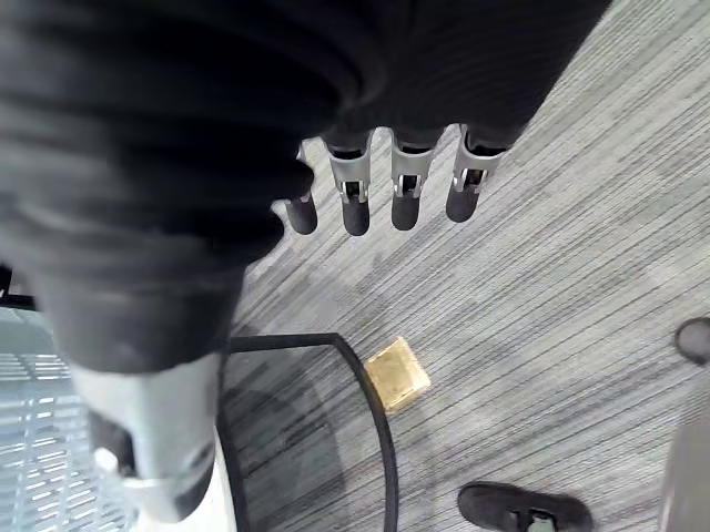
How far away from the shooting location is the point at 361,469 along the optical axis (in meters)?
0.67

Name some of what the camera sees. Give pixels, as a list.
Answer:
- basket [32,444]

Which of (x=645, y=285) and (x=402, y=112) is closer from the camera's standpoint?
(x=402, y=112)

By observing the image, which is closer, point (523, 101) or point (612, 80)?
point (523, 101)

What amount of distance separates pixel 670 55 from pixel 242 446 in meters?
1.13

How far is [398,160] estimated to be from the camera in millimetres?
147

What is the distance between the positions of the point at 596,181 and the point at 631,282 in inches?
6.67

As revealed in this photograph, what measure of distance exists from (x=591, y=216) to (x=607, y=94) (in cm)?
20.9

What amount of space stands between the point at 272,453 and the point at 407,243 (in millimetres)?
574

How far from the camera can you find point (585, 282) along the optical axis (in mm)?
521

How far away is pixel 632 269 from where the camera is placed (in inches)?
19.44

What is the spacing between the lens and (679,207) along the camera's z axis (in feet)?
1.57

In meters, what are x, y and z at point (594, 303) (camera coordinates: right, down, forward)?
(0.379, 0.036, 0.513)

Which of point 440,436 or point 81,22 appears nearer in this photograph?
point 81,22

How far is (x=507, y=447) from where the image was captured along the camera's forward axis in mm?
549

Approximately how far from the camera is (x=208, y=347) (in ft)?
0.24

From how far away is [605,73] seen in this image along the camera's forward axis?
54.7 centimetres

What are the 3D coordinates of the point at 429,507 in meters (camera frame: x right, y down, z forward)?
(0.147, 0.404, 0.592)
